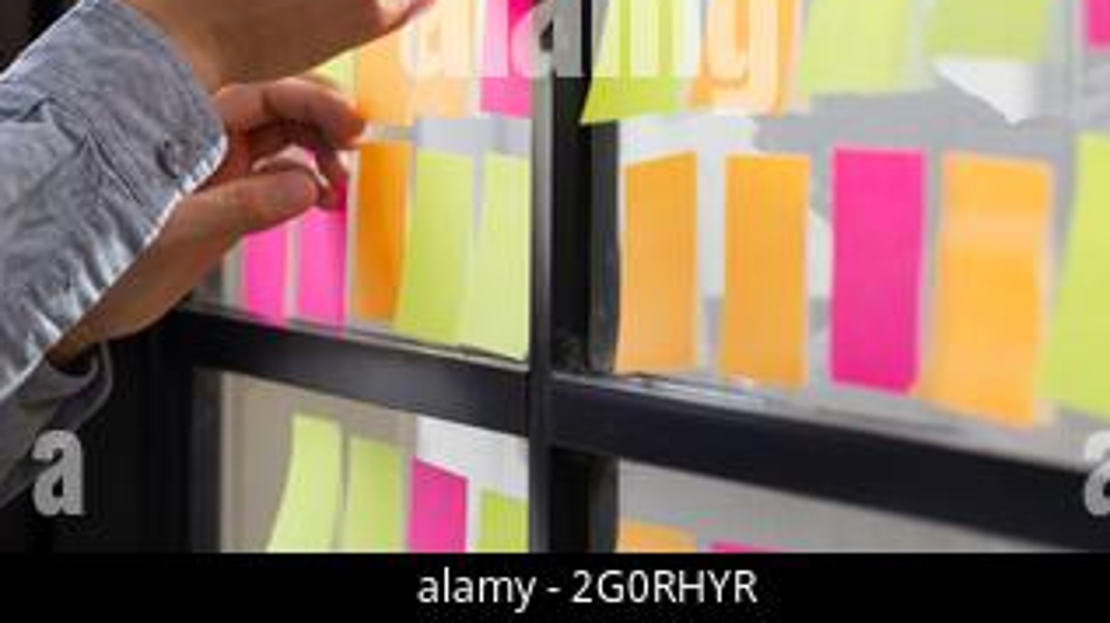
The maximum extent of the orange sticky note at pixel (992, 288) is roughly 0.075 m.
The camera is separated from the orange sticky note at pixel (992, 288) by 0.824 m.
